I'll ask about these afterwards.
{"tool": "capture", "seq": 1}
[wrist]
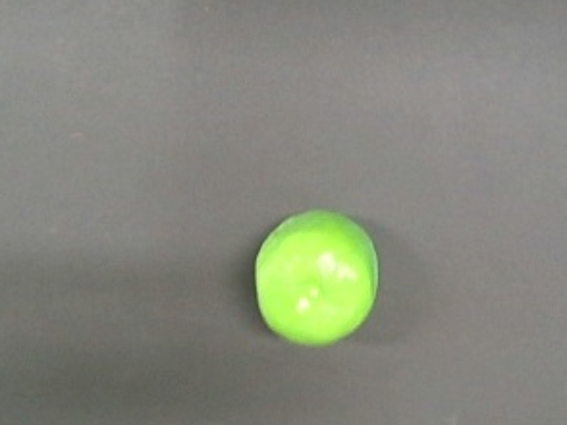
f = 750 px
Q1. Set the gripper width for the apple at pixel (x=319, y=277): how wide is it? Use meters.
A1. To grasp the apple at pixel (x=319, y=277), the gripper must open about 0.072 m.

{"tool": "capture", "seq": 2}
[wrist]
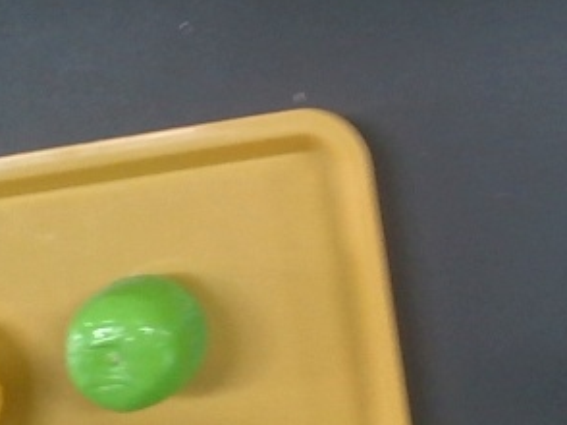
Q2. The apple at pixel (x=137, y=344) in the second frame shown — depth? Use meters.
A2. The apple at pixel (x=137, y=344) in the second frame shown appears at a camera distance of 0.402 m.

